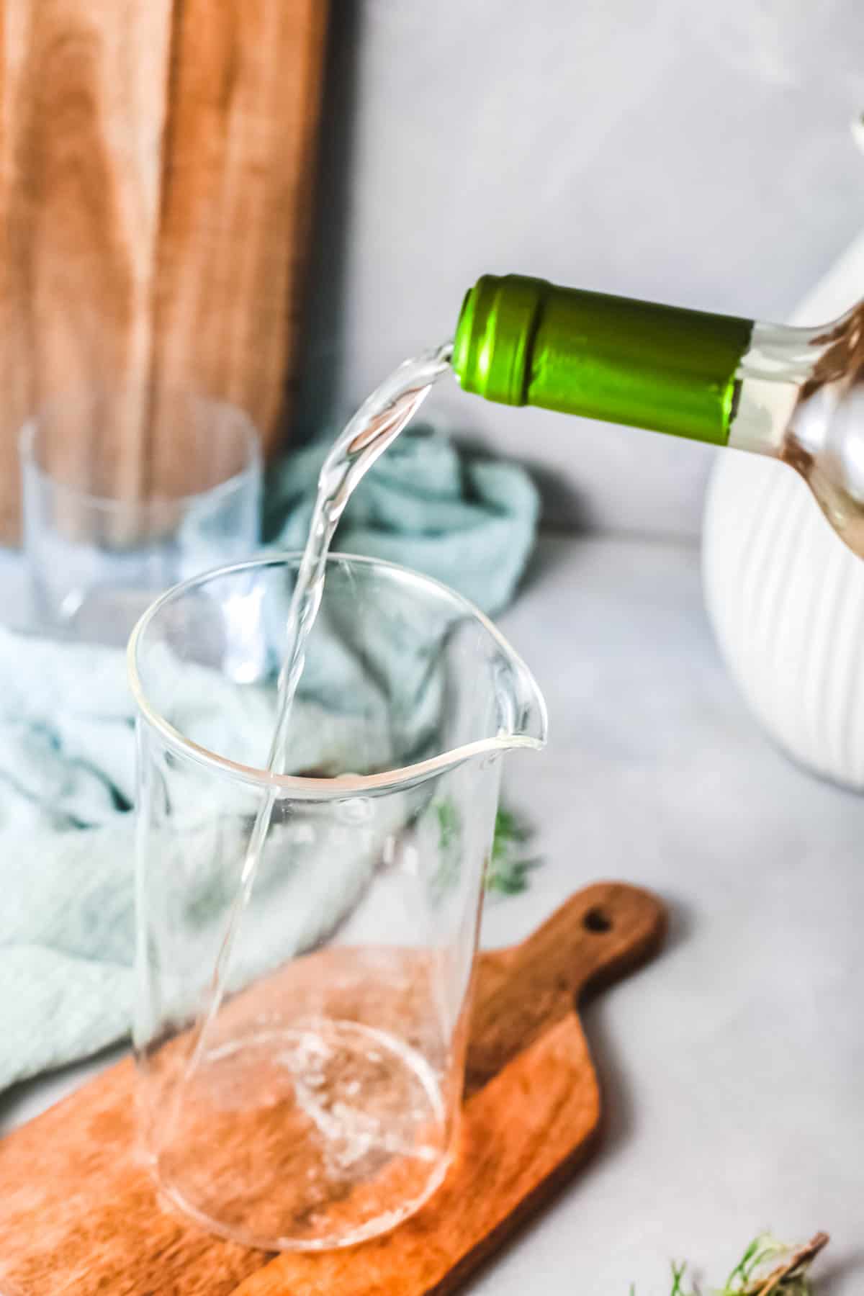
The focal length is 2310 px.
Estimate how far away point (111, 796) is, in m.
0.754
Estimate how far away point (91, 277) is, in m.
0.861
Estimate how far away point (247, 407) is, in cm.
90.1
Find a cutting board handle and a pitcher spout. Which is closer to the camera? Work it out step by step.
Cutting board handle: pixel (559, 971), depth: about 71.1 cm
Pitcher spout: pixel (520, 705), depth: about 60.6 cm
Comparison: 60.6 < 71.1
Closer: pitcher spout
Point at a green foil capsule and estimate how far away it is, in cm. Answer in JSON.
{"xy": [600, 356], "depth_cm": 54.3}
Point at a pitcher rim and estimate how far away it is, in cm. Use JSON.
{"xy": [343, 779], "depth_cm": 57.1}
